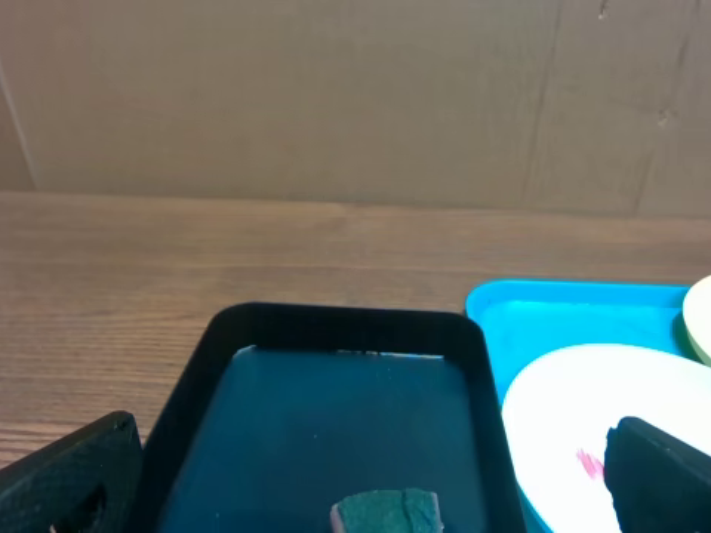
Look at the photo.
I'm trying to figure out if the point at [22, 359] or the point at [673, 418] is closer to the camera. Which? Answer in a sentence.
It looks like the point at [673, 418] is nearer.

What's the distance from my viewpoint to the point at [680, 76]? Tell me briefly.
Roughly 51.8 cm.

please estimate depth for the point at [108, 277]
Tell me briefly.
Roughly 46.3 cm.

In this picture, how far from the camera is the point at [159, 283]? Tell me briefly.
Looks like 45.3 cm.

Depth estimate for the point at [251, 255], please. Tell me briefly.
Around 50.1 cm.

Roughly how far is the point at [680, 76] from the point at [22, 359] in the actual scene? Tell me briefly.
Just about 68.9 cm.

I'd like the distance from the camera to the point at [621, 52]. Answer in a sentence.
It's 51.2 cm away.

